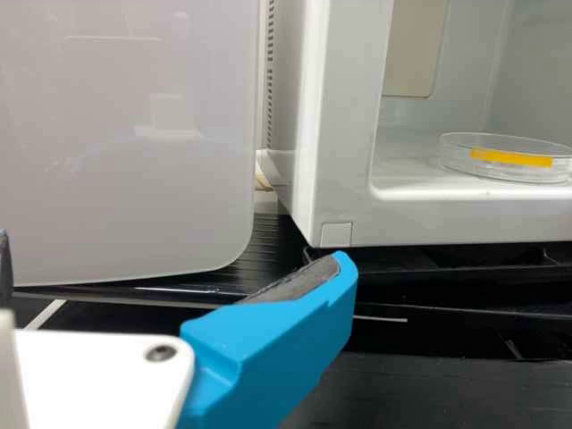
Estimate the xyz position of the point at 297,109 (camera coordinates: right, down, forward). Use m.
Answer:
(0.007, -0.064, 0.246)

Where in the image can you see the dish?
(504, 170)

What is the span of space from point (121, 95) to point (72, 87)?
0.087 feet

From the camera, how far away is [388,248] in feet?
0.828

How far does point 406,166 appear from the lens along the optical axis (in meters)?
0.304

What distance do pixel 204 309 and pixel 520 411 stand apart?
7.47 inches

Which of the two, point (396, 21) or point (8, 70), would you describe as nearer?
point (8, 70)

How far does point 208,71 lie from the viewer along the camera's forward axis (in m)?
0.226

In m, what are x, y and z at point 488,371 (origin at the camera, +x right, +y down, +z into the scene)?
(0.101, 0.078, 0.202)

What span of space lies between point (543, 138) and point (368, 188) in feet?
0.972

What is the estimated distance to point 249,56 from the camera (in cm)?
22.6

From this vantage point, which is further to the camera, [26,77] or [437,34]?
[437,34]

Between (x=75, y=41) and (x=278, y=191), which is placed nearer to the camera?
(x=75, y=41)

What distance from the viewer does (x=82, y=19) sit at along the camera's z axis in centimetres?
21.3

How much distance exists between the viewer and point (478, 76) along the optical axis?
1.616 ft

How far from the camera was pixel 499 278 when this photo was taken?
0.253m

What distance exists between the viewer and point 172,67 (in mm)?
224

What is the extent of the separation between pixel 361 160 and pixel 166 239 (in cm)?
13.2
